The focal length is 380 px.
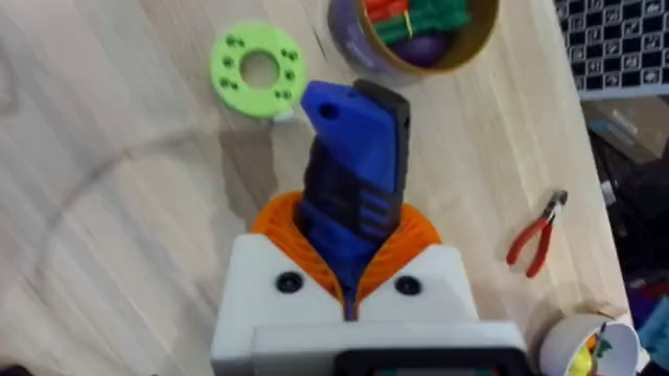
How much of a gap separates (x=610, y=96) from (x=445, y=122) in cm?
111.7

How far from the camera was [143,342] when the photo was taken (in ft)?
1.234

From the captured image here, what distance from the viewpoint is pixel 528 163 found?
520mm

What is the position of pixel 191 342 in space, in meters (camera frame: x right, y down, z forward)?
(-0.152, 0.165, 0.393)

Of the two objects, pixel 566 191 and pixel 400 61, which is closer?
pixel 400 61

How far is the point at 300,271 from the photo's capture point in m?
0.142

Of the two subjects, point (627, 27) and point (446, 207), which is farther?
point (627, 27)

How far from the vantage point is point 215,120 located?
1.205 feet

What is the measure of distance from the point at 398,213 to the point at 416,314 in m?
0.054

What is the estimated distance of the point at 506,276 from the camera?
53.8cm

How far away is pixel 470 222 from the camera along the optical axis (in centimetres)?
50.0

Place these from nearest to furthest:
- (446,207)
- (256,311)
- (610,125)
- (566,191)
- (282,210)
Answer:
(256,311), (282,210), (446,207), (566,191), (610,125)

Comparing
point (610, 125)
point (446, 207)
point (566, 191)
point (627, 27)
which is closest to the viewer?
point (446, 207)

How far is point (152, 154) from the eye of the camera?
35.2 centimetres

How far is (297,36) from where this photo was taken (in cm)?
38.4

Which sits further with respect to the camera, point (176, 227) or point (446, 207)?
point (446, 207)

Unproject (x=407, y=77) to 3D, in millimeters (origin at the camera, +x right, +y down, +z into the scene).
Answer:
(77, -119, 435)

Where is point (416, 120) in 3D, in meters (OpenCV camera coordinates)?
(0.090, -0.073, 0.447)

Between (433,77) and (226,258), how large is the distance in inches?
12.09

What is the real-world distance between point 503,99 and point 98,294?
500 millimetres

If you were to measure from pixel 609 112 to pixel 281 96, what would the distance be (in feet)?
5.632

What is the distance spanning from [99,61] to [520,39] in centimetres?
46.9

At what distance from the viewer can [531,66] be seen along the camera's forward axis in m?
0.498
